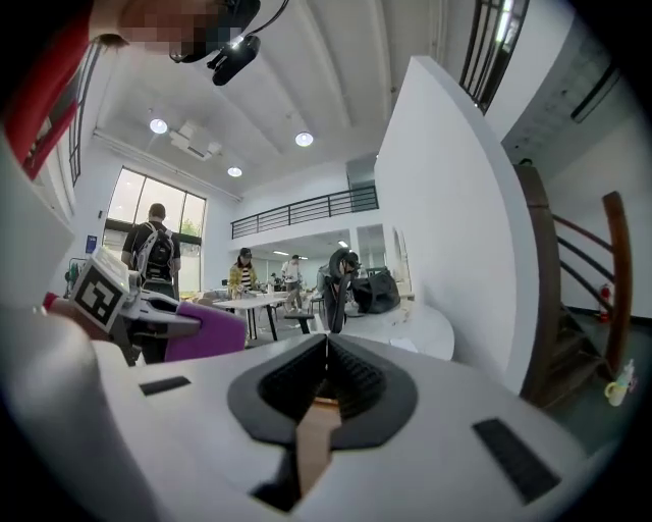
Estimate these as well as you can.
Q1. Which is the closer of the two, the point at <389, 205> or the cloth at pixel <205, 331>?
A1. The cloth at pixel <205, 331>.

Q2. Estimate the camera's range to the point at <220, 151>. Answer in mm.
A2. 4227 millimetres.

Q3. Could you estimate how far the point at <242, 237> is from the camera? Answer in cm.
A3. 557.8 centimetres.

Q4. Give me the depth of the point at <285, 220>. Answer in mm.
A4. 5049 millimetres.

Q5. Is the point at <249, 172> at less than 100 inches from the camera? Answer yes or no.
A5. No.

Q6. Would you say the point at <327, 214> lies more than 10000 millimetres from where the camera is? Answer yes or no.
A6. No.

